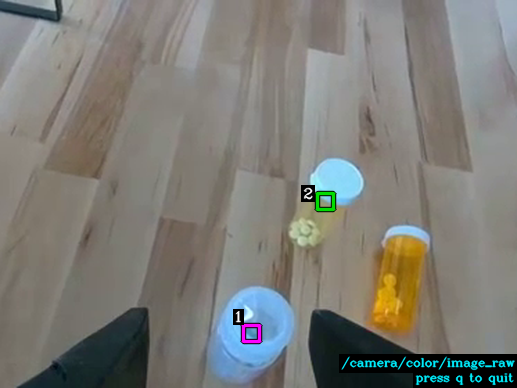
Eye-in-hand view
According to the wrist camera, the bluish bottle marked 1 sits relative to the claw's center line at 49 mm down.
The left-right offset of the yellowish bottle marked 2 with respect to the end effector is 59 mm to the right.
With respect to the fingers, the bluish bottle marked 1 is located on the right.
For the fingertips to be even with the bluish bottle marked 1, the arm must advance 83 mm.
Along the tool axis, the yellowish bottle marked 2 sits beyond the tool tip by 142 mm.
